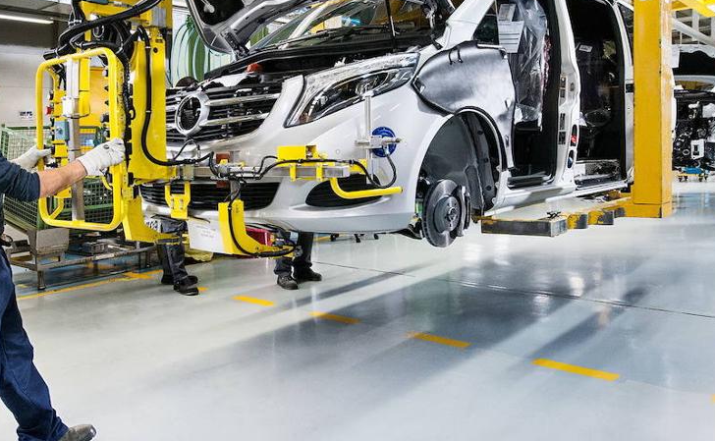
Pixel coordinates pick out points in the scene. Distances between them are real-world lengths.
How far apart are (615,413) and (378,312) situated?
186cm

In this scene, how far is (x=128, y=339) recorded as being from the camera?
12.4ft

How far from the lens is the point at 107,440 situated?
2.53 meters

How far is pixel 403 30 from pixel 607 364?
6.58ft

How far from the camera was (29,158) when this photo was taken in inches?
106

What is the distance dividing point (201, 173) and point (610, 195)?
3.66m

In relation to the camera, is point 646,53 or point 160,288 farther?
point 160,288

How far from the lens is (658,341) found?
12.1 ft

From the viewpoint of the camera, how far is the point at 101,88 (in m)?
2.80

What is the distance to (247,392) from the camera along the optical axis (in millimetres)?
2997

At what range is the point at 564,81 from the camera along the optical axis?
4183mm

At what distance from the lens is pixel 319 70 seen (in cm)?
297

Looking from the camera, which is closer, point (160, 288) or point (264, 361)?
point (264, 361)

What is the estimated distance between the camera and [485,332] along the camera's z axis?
3897mm

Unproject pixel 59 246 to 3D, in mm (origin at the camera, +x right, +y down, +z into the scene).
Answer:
(-2452, 203, 5268)

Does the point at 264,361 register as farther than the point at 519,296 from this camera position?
No

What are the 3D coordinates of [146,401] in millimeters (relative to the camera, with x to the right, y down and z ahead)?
(-931, 789, 2905)

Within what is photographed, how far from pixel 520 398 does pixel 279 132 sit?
1.56 meters

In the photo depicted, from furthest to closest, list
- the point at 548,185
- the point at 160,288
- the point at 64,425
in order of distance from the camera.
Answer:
the point at 160,288, the point at 548,185, the point at 64,425

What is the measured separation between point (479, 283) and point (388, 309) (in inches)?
41.7

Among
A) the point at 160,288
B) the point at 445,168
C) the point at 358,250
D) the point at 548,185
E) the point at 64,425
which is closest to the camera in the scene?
the point at 64,425

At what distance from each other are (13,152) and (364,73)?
5479 millimetres

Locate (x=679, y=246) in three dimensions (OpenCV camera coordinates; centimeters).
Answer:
(325, 24, 671)
